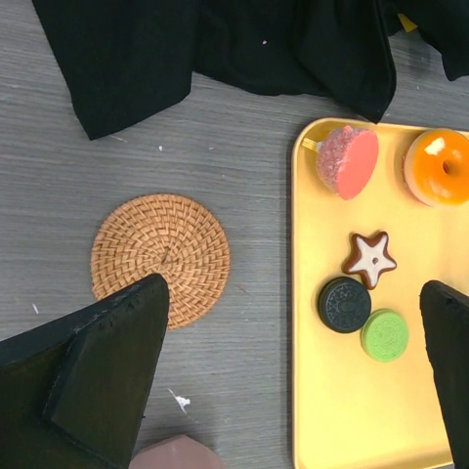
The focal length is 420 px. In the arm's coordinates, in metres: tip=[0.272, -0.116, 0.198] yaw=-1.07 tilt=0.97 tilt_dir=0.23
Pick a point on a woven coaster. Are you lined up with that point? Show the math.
Woven coaster: at (162, 236)
Spot straight below the gripper: (207, 271)
Error right in the picture ≈ -0.033 m
Error up in the picture ≈ 0.026 m
Picture right, in the arm's axes = (cos(yaw), sin(yaw)) = (cos(-1.07), sin(-1.07)) = (0.480, -0.877)
Picture up, in the arm's axes = (-sin(yaw), cos(yaw)) = (0.877, 0.480)
Move = error right × picture right + error up × picture up = -0.033 × (0.480, -0.877) + 0.026 × (0.877, 0.480) = (0.007, 0.041) m
New position = tip + move = (0.272, -0.116) + (0.007, 0.041) = (0.279, -0.075) m
Length of the move = √(0.007² + 0.041²) = 0.042 m
Lined up (within 0.02 m)? 0.042 ≥ 0.02, so no
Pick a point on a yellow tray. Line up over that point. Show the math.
Yellow tray: at (366, 405)
Spot straight below the gripper: (207, 271)
Error right in the picture ≈ 0.140 m
Error up in the picture ≈ -0.119 m
Picture right, in the arm's axes = (cos(yaw), sin(yaw)) = (cos(-1.07), sin(-1.07)) = (0.480, -0.877)
Picture up, in the arm's axes = (-sin(yaw), cos(yaw)) = (0.877, 0.480)
Move = error right × picture right + error up × picture up = 0.140 × (0.480, -0.877) + (-0.119) × (0.877, 0.480) = (-0.037, -0.180) m
New position = tip + move = (0.272, -0.116) + (-0.037, -0.180) = (0.235, -0.296) m
Length of the move = √((-0.037)² + (-0.180)²) = 0.184 m
Already lined up (within 0.02 m)? 0.184 ≥ 0.02, so no
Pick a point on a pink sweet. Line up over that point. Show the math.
Pink sweet: at (349, 150)
Spot straight below the gripper: (207, 271)
Error right in the picture ≈ 0.090 m
Error up in the picture ≈ 0.087 m
Picture right, in the arm's axes = (cos(yaw), sin(yaw)) = (cos(-1.07), sin(-1.07)) = (0.480, -0.877)
Picture up, in the arm's axes = (-sin(yaw), cos(yaw)) = (0.877, 0.480)
Move = error right × picture right + error up × picture up = 0.090 × (0.480, -0.877) + 0.087 × (0.877, 0.480) = (0.119, -0.037) m
New position = tip + move = (0.272, -0.116) + (0.119, -0.037) = (0.391, -0.153) m
Length of the move = √(0.119² + (-0.037)²) = 0.125 m
Already lined up (within 0.02 m)? 0.125 ≥ 0.02, so no
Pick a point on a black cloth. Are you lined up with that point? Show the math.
Black cloth: at (274, 46)
Spot straight below the gripper: (207, 271)
Error right in the picture ≈ 0.041 m
Error up in the picture ≈ 0.167 m
Picture right, in the arm's axes = (cos(yaw), sin(yaw)) = (cos(-1.07), sin(-1.07)) = (0.480, -0.877)
Picture up, in the arm's axes = (-sin(yaw), cos(yaw)) = (0.877, 0.480)
Move = error right × picture right + error up × picture up = 0.041 × (0.480, -0.877) + 0.167 × (0.877, 0.480) = (0.166, 0.044) m
New position = tip + move = (0.272, -0.116) + (0.166, 0.044) = (0.438, -0.072) m
Length of the move = √(0.166² + 0.044²) = 0.172 m
Lined up (within 0.02 m)? 0.172 ≥ 0.02, so no
